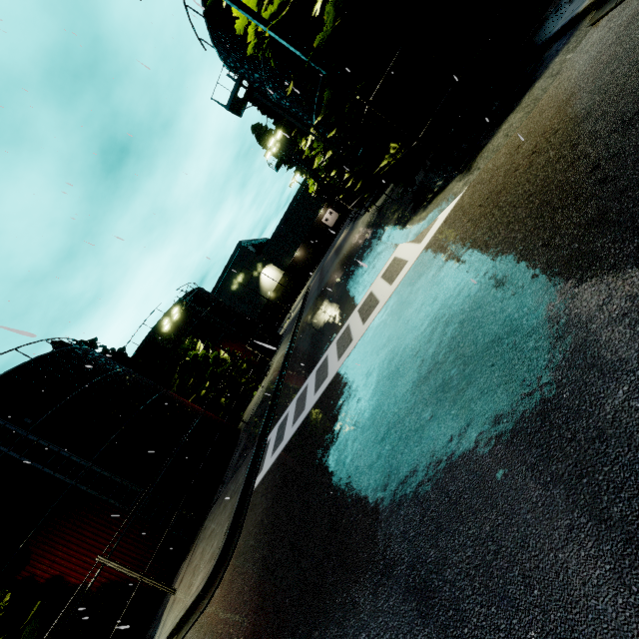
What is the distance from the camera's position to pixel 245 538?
335 inches

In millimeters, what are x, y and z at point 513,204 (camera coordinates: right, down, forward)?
(3250, -1930, 5348)

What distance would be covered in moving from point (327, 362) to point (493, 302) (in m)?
7.24

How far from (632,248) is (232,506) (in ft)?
39.6

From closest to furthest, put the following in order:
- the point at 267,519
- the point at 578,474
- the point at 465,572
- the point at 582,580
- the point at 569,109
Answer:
the point at 582,580
the point at 578,474
the point at 465,572
the point at 569,109
the point at 267,519

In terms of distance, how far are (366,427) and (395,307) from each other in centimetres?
329

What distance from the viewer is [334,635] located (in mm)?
3566

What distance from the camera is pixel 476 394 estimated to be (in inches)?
144

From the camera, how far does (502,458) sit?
290 cm

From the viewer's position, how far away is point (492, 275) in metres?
4.73

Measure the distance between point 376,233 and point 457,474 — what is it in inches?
594

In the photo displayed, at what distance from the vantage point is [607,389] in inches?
95.2

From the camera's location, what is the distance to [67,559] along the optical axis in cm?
1308

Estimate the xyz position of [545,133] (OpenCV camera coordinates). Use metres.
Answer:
(4.06, -3.34, 5.73)

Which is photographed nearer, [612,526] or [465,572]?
[612,526]

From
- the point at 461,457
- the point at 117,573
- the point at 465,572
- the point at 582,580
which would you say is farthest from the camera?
the point at 117,573

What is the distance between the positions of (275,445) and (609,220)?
35.3 ft

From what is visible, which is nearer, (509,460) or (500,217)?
(509,460)

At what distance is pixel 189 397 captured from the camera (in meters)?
28.6

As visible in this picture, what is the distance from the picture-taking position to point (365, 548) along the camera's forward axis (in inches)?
154

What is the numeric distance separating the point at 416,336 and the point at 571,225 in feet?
9.21

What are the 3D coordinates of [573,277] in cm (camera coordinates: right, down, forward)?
(264, -44, 332)

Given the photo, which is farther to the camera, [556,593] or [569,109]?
[569,109]
